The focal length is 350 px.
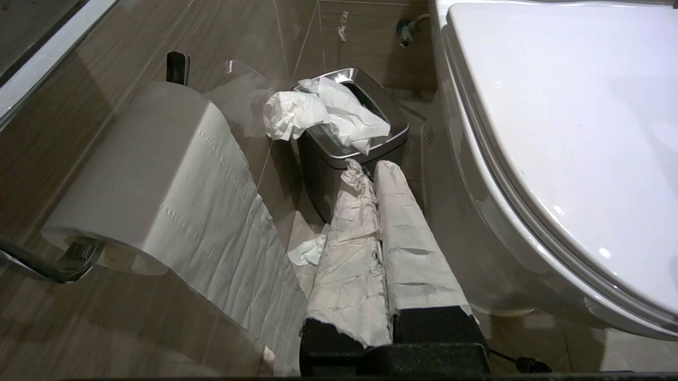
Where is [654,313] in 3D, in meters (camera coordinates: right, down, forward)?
(0.280, 0.104, 0.300)

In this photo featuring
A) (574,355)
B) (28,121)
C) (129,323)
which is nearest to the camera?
(28,121)

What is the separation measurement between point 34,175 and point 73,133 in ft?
0.117

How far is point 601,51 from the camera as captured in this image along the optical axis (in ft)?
1.535

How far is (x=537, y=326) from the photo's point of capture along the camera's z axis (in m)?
0.671

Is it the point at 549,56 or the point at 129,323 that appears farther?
the point at 549,56

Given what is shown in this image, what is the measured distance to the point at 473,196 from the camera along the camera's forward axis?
45.2 cm

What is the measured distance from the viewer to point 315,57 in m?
0.945

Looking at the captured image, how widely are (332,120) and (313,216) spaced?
0.952 ft

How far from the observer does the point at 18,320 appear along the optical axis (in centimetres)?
19.5

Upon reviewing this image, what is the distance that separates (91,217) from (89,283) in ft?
0.407

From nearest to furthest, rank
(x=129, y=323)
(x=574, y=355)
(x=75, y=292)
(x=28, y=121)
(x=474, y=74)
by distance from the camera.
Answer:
(x=28, y=121), (x=75, y=292), (x=129, y=323), (x=474, y=74), (x=574, y=355)

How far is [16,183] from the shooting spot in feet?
0.608

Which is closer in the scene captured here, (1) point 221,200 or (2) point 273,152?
(1) point 221,200

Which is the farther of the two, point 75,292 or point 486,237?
point 486,237

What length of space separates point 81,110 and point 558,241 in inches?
16.46

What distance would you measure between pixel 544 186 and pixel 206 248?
1.096ft

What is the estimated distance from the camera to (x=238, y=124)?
46.7 cm

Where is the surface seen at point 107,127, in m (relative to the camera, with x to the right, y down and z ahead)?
(-0.164, -0.049, 0.241)

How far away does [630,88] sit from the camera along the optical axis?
1.407 ft

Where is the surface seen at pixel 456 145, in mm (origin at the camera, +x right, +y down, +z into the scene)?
(168, -72, 486)

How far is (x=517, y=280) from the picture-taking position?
0.479 m

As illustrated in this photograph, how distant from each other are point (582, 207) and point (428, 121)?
0.649 metres
